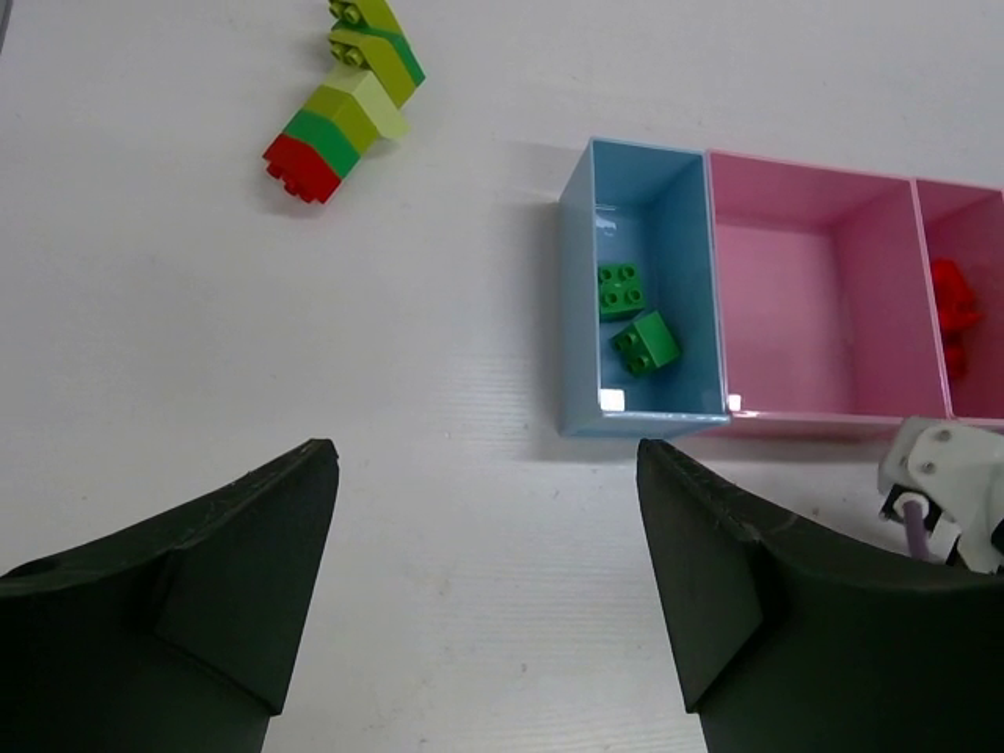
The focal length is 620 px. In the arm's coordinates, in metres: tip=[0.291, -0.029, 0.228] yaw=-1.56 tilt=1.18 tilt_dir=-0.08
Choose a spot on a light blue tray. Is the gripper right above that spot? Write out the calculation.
Light blue tray: at (636, 204)
Where the gripper would land: (421, 517)
Gap right in the picture ≈ 0.139 m
Gap up in the picture ≈ 0.212 m
Picture right, in the arm's axes = (cos(yaw), sin(yaw)) = (cos(-1.56), sin(-1.56)) = (0.011, -1.000)
Picture up, in the arm's axes = (-sin(yaw), cos(yaw)) = (1.000, 0.011)
Move = gap right · picture right + gap up · picture up = 0.139 · (0.011, -1.000) + 0.212 · (1.000, 0.011) = (0.214, -0.137) m
New position = tip + move = (0.291, -0.029) + (0.214, -0.137) = (0.505, -0.166) m
Length of the move = √(0.214² + (-0.137)²) = 0.254 m
Lined up (within 0.02 m)? 0.254 ≥ 0.02, so no
